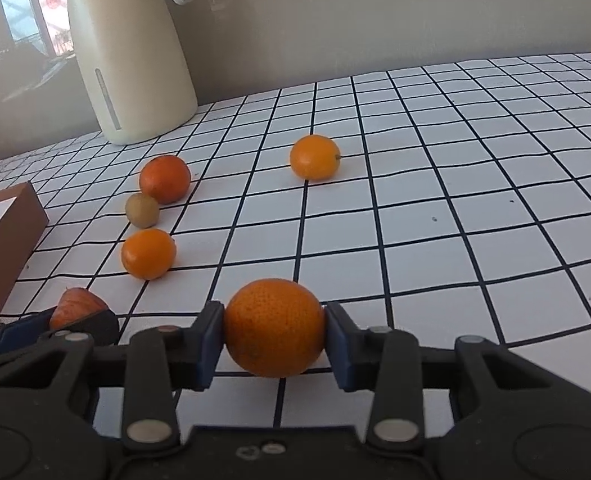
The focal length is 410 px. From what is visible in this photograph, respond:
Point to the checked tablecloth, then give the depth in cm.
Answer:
(538, 225), 21.0 cm

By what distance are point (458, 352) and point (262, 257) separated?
168 millimetres

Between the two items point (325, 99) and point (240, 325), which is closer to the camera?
point (240, 325)

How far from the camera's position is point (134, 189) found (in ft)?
1.203

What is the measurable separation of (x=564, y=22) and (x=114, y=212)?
61.9 centimetres

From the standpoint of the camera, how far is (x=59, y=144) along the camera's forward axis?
58.9 cm

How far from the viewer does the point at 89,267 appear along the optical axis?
0.275 metres

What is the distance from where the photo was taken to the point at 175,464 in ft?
0.168

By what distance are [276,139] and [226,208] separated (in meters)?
0.117

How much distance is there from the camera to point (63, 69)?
22.08 inches

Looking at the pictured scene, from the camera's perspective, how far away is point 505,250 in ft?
0.662

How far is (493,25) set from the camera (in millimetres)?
471

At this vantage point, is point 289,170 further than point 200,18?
No

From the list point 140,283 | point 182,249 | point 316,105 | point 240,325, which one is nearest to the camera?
point 240,325

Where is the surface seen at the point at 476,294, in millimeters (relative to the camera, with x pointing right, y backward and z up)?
(85, -184, -27)

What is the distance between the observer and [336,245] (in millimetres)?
240

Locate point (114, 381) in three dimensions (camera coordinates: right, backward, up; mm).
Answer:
(-41, -87, -33)

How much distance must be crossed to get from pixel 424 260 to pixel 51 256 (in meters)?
0.279
